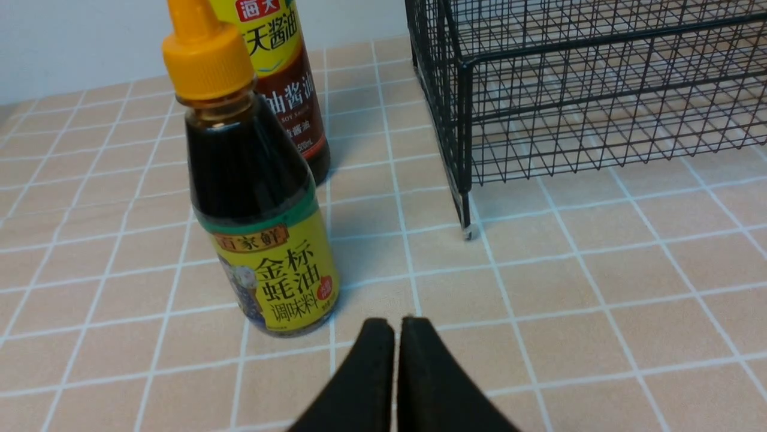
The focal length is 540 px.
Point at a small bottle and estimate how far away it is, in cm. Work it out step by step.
Pixel: (251, 180)
Opposite edges: (191, 189), (290, 140)
Span in the image = sqrt((290 - 191)**2 + (189 - 140)**2) = 110 px
Actual span ~ 4.5 cm
Depth = focal length * actual span / span in the image = 540 * 4.5 / 110 = 22.1 cm
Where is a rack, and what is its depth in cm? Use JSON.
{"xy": [587, 116], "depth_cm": 40.4}
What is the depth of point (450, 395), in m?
0.083
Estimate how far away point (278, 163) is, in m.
0.222
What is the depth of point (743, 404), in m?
0.233
